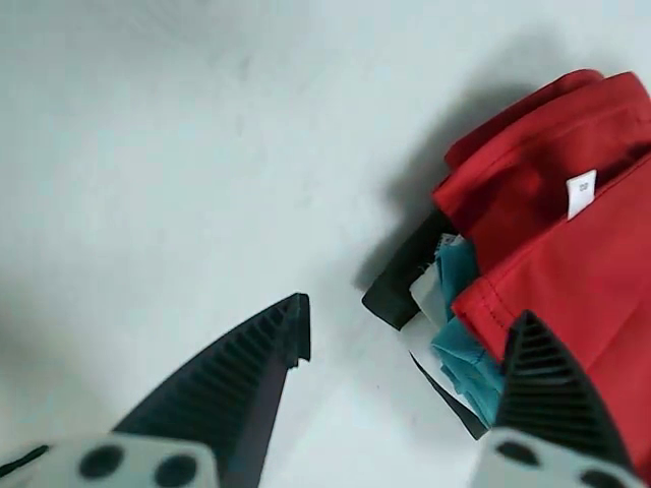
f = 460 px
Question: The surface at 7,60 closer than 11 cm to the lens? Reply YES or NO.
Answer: NO

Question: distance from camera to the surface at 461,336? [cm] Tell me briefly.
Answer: From where the picture was taken, the surface at 461,336 is about 20.5 cm away.

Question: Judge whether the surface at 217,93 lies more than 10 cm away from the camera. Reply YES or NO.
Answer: YES

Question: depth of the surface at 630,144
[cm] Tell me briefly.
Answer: In camera coordinates, the surface at 630,144 has a depth of 21.4 cm.

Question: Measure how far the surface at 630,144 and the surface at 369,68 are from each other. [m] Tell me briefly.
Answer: Measured point to point, the surface at 630,144 and the surface at 369,68 are 0.130 m apart.

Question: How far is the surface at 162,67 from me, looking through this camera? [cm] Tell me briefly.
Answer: The camera is separated from the surface at 162,67 by 22.2 cm.

